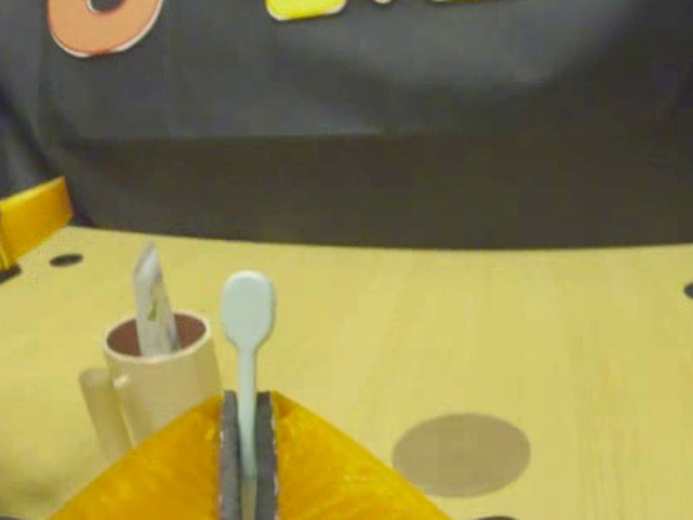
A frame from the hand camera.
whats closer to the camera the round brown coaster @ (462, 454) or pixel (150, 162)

the round brown coaster @ (462, 454)

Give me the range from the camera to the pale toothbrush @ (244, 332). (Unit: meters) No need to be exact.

approximately 0.15 m

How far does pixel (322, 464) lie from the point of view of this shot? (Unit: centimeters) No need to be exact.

approximately 12 cm

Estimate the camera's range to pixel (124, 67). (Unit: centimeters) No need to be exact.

approximately 70 cm

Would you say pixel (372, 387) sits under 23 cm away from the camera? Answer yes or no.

no

